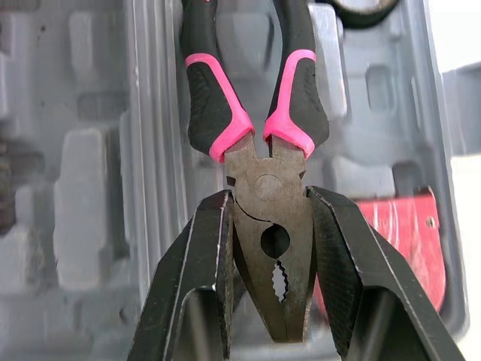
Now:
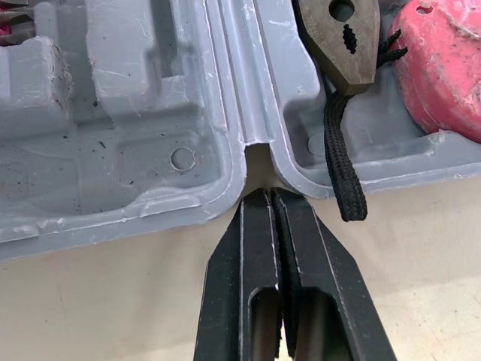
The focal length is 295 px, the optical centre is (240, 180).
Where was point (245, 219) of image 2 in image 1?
on the gripper
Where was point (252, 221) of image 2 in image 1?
on the gripper
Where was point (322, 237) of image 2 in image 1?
on the gripper
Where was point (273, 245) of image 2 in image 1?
on the gripper
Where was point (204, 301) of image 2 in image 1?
on the gripper
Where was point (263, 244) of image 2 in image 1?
on the gripper
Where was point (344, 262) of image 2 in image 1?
on the gripper
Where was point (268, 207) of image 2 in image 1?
on the gripper
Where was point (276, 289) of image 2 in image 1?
on the gripper
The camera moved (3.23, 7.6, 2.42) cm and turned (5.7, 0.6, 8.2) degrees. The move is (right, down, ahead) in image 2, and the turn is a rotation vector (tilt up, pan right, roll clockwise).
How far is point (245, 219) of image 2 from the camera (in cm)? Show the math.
In image 1: it moves with the camera, so can't triangulate
Estimated depth ≈ 7.7 cm
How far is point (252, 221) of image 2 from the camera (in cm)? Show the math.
In image 1: it moves with the camera, so can't triangulate
Estimated depth ≈ 7.5 cm
